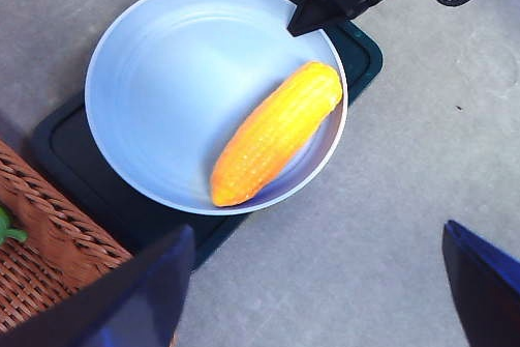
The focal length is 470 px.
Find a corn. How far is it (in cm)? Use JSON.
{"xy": [287, 117], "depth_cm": 35.4}
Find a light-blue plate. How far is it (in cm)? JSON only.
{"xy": [186, 62], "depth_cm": 39.7}
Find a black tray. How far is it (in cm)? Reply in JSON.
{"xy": [62, 143], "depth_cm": 36.1}
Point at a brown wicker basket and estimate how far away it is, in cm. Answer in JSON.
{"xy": [67, 252], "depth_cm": 30.5}
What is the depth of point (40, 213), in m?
0.297
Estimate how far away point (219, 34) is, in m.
0.408
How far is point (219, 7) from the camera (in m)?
0.406
